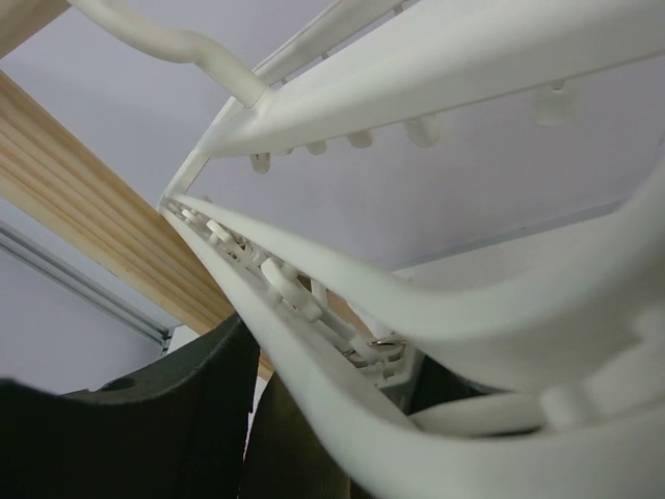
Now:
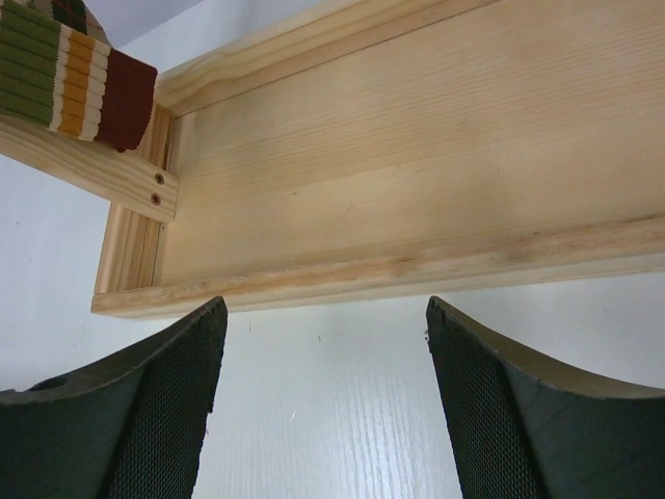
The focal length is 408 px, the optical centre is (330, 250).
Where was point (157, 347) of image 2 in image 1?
on the gripper
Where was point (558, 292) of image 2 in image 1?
out of view
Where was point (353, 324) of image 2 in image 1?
out of view
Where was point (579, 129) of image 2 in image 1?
out of view
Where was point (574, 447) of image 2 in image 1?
on the gripper
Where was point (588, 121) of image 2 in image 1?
out of view
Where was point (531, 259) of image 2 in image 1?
out of view
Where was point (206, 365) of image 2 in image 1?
on the gripper
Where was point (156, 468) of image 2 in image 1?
on the gripper
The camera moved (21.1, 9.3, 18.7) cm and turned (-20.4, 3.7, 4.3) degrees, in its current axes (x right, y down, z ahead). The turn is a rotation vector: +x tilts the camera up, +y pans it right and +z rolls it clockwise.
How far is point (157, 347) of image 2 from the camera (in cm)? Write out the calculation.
Match in image 1: it moves with the camera, so can't triangulate
Depth by eye ≈ 9.8 cm
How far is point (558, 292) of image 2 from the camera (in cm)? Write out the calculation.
Match in image 1: out of view, so can't triangulate
Depth by eye ≈ 23.8 cm
